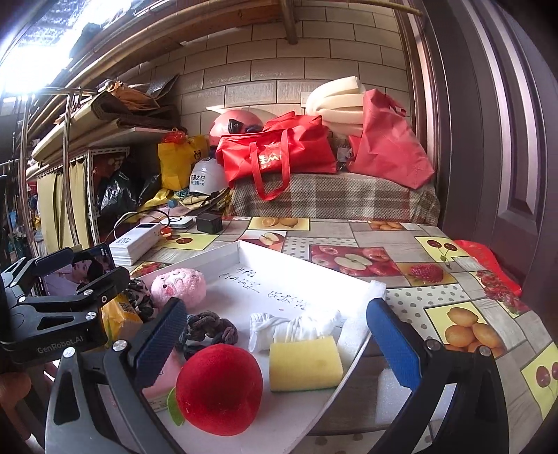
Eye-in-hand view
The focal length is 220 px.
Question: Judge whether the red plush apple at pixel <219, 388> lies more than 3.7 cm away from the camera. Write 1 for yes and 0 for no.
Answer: 1

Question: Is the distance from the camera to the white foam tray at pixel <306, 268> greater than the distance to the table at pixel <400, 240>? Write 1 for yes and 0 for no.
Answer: 0

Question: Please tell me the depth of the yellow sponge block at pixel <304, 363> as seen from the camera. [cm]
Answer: 14.6

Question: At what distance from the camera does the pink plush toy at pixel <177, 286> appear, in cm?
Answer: 22.5

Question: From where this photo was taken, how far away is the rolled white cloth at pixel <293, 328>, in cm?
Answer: 17.6

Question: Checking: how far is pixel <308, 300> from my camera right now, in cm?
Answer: 25.8

